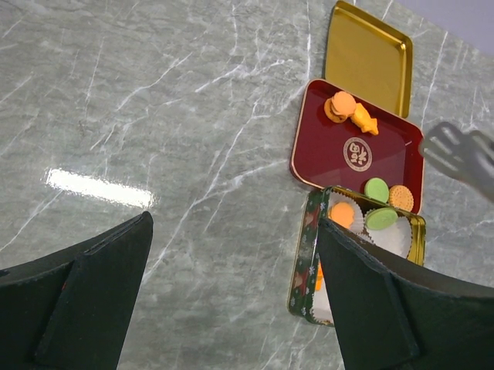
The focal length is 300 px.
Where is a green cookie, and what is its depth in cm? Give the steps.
Location: (380, 219)
Edges: (365, 222), (397, 215)
Apparent size = sqrt((397 - 365)^2 + (222 - 215)^2) = 33 px
Real size ≈ 4.9 cm
Distance = focal length * real size / apparent size = 300 * 4.9 / 33 = 44.5 cm
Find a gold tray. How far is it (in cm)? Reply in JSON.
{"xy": [369, 55], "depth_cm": 52.9}
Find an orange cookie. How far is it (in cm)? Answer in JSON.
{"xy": [400, 194], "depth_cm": 47.6}
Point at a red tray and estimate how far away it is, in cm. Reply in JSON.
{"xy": [326, 161], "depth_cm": 45.1}
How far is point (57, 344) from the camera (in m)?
0.08
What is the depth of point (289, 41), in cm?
47.1
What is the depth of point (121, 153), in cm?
35.2
